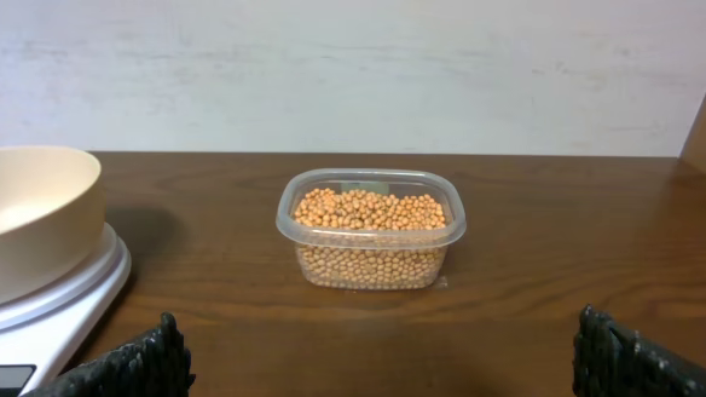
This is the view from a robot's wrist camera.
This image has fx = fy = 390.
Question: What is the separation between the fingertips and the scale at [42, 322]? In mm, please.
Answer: 303 mm from the fingertips.

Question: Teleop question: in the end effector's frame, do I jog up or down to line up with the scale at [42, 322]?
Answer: Move down.

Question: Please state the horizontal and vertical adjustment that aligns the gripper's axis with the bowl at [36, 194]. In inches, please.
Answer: It's 12.0 in to the left and 2.2 in down in the gripper's frame.

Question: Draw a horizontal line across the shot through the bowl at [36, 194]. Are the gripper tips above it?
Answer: No.

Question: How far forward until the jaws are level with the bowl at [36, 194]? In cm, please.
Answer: 25.1 cm in the pointing direction.

